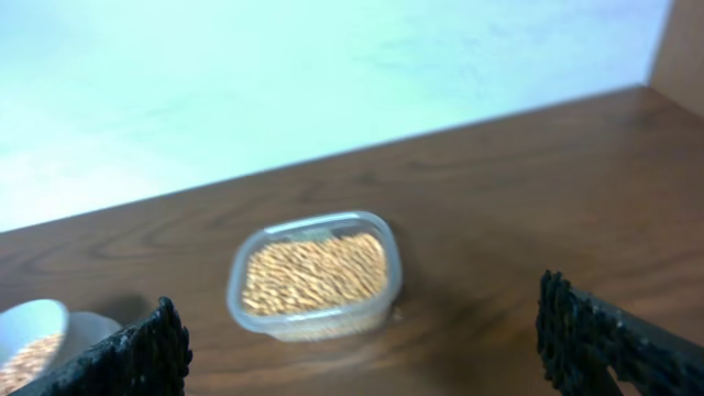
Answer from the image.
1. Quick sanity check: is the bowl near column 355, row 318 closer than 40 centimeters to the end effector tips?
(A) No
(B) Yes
B
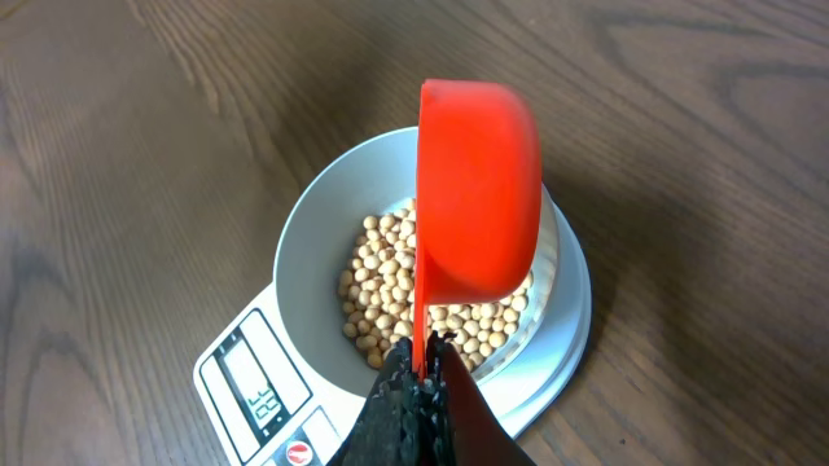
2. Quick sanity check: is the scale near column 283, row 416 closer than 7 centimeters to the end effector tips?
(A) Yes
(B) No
B
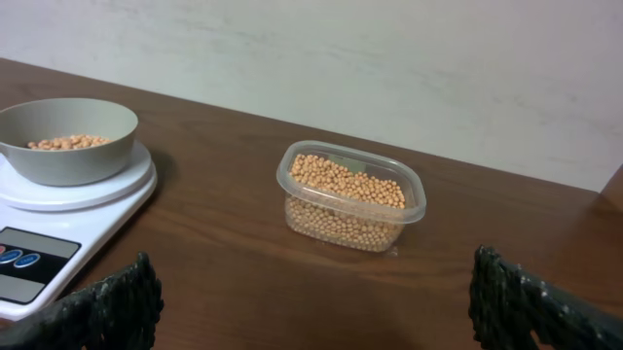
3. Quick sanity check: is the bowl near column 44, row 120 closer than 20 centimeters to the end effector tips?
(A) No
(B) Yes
A
